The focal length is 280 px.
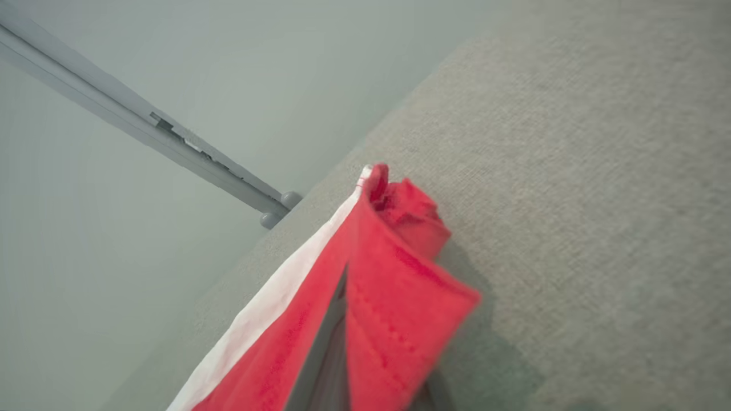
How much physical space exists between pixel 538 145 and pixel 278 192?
543 mm

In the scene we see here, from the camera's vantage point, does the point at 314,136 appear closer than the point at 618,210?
No

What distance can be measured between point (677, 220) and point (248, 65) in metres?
0.54

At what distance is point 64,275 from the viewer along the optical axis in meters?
0.56

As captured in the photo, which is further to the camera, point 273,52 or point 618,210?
point 273,52

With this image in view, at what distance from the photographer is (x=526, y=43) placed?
0.669 ft

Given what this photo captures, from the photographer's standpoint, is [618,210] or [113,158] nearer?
[618,210]

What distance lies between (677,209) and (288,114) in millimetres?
538

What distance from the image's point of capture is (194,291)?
0.69 meters

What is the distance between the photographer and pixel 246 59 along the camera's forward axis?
0.45 m

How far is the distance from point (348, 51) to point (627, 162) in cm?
49.2

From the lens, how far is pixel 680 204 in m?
0.10

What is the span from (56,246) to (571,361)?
0.79 metres

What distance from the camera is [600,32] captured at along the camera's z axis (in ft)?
0.54

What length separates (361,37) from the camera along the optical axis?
1.597 feet

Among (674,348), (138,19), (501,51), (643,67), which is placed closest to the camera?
(674,348)

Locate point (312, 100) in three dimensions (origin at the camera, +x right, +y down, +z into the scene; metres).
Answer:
(-0.099, -0.238, 0.524)

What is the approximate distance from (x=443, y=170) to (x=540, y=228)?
0.07 meters

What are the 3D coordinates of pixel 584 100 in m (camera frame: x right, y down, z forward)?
(0.117, -0.069, 0.147)

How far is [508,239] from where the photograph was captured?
13.2cm

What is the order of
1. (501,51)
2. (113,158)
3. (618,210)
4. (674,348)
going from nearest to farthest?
(674,348) → (618,210) → (501,51) → (113,158)

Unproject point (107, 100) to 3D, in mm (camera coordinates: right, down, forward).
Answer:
(-405, -200, 424)

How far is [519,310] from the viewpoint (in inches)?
4.49
